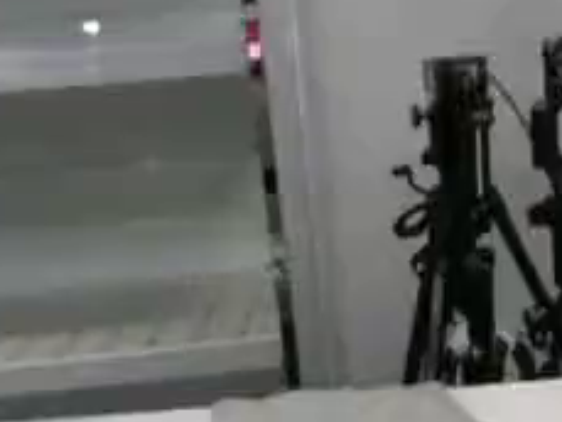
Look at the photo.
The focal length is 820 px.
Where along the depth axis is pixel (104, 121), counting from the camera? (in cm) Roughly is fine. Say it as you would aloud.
one hundred forty-two centimetres
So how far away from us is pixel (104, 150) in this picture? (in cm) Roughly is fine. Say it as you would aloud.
one hundred forty-two centimetres
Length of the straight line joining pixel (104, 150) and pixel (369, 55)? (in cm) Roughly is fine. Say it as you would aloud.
fifty centimetres
